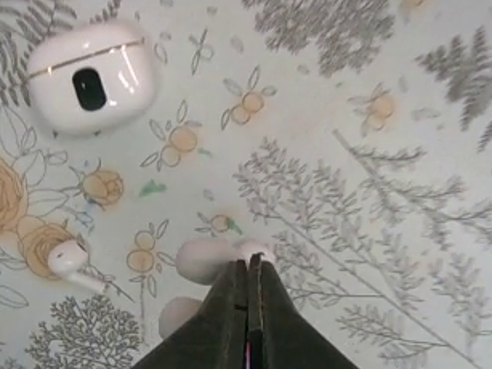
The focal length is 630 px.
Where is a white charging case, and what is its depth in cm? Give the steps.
Location: (92, 77)
Edges: (31, 97), (154, 60)
Size in pixels = sqrt((154 - 31)^2 + (97 - 60)^2) = 128 px
Actual size: about 5.6 cm
Depth = focal length * actual size / size in pixels = 630 * 5.6 / 128 = 27.6 cm
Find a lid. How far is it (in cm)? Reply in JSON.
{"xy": [92, 40], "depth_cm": 27.1}
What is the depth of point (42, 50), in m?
0.272
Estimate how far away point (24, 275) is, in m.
0.300
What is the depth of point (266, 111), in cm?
29.6
